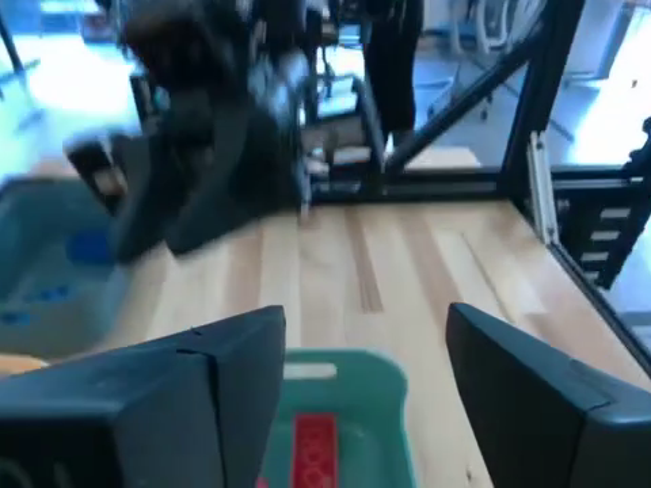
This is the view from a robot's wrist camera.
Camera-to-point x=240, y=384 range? I'd say 70 mm.
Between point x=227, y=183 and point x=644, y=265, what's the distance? My estimate is 2256 mm.
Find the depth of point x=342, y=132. Looks like 228 mm.
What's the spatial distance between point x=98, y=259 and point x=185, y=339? 504 mm or so.
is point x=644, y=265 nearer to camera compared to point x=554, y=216 No.
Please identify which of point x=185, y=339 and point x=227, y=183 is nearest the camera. Point x=185, y=339 is closest.
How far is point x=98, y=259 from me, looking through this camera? 515 mm or so.
